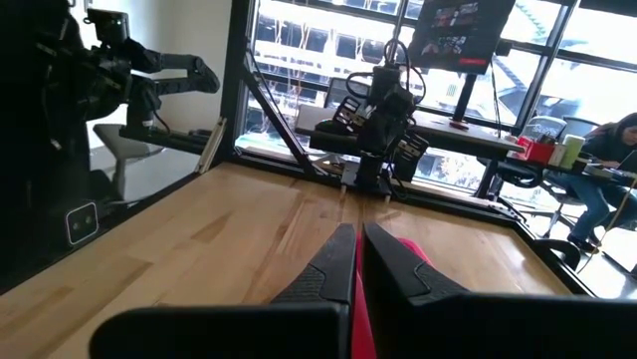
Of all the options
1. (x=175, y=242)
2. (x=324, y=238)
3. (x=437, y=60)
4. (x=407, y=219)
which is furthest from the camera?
(x=437, y=60)

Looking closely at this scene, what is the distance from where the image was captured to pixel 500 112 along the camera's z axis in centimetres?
294.5

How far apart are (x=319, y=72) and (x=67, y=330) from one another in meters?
2.910

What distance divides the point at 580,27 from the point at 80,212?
3.667m

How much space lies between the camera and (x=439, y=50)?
1.275m

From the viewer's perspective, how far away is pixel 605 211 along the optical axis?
227.0 centimetres

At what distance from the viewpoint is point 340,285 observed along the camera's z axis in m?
0.064

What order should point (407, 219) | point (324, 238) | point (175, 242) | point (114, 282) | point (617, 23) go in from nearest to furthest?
point (114, 282) → point (175, 242) → point (324, 238) → point (407, 219) → point (617, 23)

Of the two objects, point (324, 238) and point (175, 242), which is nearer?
point (175, 242)

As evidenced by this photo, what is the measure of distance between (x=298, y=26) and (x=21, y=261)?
114.83 inches

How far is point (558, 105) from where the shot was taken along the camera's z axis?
2896mm

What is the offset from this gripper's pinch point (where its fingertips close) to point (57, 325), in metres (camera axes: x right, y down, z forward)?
(-0.258, 0.115, 0.187)

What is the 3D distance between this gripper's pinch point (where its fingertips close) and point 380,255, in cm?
3.1

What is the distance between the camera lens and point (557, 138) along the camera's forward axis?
2.402 m

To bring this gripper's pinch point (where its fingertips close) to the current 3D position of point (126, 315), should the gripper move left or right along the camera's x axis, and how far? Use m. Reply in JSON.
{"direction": "left", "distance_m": 0.032}

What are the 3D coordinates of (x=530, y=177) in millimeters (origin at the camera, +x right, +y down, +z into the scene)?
(1704, -33, 2650)

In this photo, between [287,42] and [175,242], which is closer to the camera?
[175,242]

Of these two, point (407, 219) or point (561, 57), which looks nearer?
point (407, 219)

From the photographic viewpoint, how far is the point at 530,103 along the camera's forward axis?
2.889 meters

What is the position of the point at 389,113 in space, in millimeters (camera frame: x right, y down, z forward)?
(121, -125, 595)

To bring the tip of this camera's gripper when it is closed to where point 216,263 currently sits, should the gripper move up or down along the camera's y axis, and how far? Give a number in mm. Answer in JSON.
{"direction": "down", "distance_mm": 90}

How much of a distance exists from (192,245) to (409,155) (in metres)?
0.410

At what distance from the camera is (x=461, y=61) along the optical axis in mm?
1181

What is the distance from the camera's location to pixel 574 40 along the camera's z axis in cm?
275.5

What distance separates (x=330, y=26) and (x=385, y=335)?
310.8 cm

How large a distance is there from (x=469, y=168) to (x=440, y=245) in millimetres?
2378

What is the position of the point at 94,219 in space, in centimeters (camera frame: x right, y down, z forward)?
(-29.3, 5.0, 40.8)
